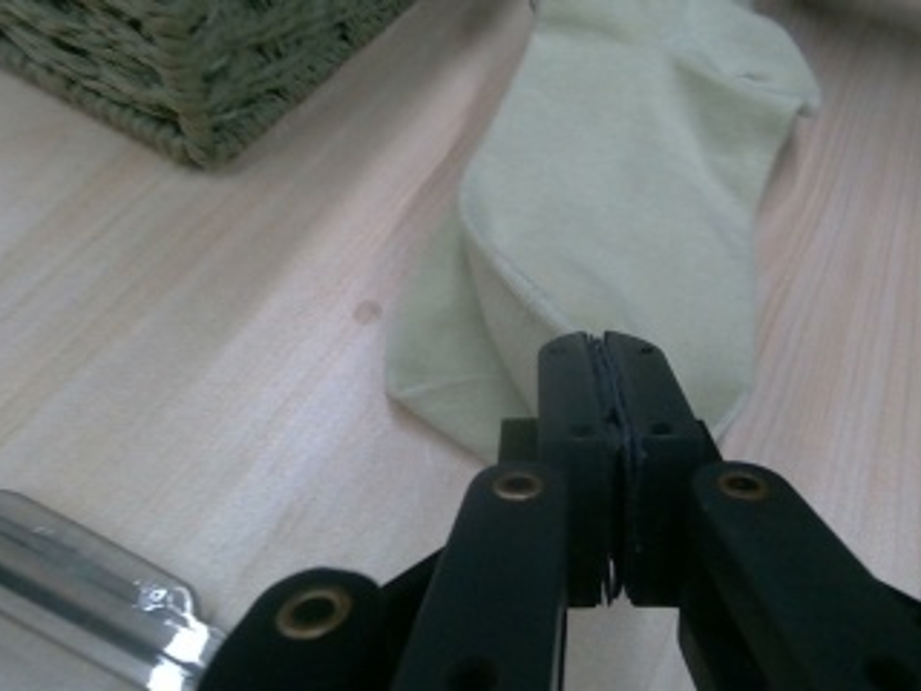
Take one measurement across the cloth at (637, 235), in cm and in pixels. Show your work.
Physical span ≈ 8.5 cm
Edges: (462, 193), (753, 263)
Span in pixels = √((753 - 462)² + (263 - 193)²) = 299 px
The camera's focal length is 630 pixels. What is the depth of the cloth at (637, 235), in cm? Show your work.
Distance = focal length · physical span / span in pixels = 630 · 8.5 / 299 = 17.9 cm
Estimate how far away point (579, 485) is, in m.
0.076
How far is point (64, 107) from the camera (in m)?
0.150
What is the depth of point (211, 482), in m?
0.118
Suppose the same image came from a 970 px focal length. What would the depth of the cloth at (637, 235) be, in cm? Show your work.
Distance = focal length · physical span / span in pixels = 970 · 8.5 / 299 = 27.6 cm
